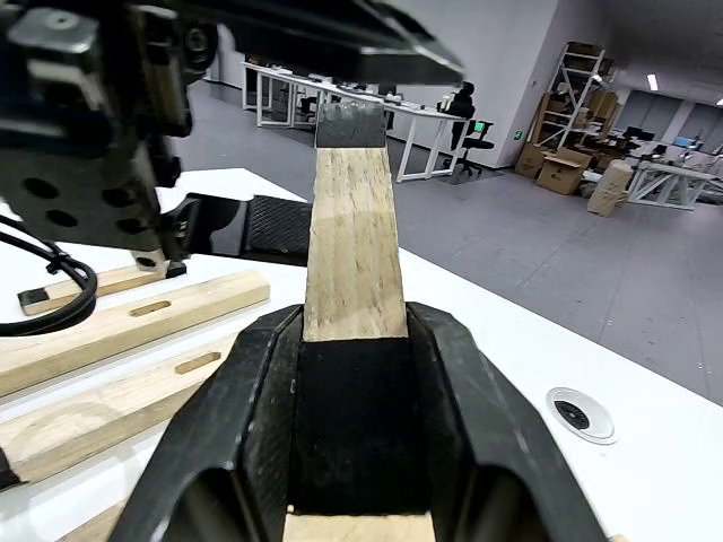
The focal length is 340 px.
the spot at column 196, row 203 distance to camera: 14.0 centimetres
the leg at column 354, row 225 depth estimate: 10.9 centimetres
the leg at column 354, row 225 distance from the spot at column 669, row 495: 31.9 centimetres
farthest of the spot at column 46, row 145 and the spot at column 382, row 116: The spot at column 382, row 116
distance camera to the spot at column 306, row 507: 6.8 centimetres
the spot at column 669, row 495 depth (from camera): 24.8 centimetres
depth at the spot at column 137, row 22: 8.3 centimetres
